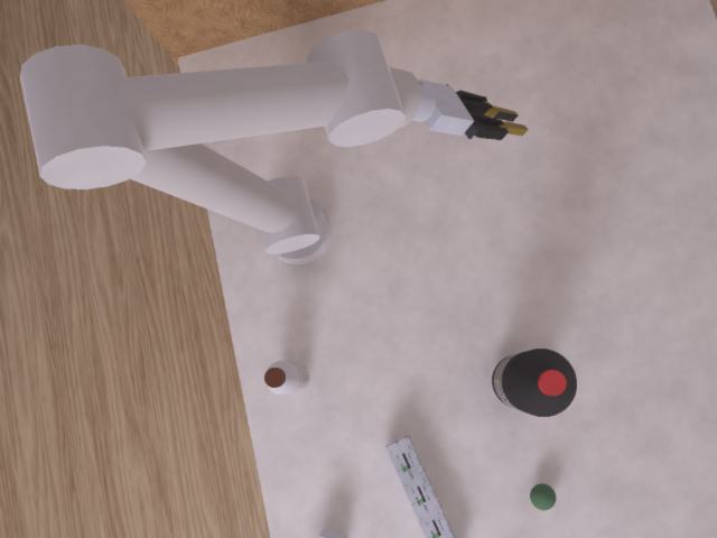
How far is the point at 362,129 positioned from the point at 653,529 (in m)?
0.777

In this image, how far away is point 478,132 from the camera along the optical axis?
33.55 inches

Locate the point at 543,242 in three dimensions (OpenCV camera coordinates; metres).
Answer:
(0.314, -0.045, 1.113)

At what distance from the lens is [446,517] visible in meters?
1.055

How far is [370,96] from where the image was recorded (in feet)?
2.294

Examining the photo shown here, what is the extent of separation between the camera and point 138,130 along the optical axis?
1.948 ft

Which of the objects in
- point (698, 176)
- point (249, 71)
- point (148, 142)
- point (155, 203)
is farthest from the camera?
point (155, 203)

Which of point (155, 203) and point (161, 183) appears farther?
point (155, 203)

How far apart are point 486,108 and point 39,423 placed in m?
1.798

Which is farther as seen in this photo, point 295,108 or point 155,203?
point 155,203

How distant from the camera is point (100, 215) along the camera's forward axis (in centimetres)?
215.4

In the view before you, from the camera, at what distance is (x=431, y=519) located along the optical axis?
1026 millimetres

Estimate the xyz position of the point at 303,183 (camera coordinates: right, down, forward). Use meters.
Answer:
(-0.088, -0.136, 1.042)

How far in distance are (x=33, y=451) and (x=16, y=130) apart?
106.6 cm

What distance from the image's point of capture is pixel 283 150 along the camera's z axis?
1.191 m

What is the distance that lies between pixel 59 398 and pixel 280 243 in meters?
1.409

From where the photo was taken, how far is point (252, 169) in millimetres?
1191

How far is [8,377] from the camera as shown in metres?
2.098

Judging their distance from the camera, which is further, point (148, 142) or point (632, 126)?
point (632, 126)

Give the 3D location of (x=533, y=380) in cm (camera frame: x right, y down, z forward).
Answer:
(21.5, 13.7, 80.7)

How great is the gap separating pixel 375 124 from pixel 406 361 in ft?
1.611

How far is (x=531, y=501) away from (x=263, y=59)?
89.6 centimetres

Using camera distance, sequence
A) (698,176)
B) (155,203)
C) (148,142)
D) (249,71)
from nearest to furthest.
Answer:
1. (148,142)
2. (249,71)
3. (698,176)
4. (155,203)
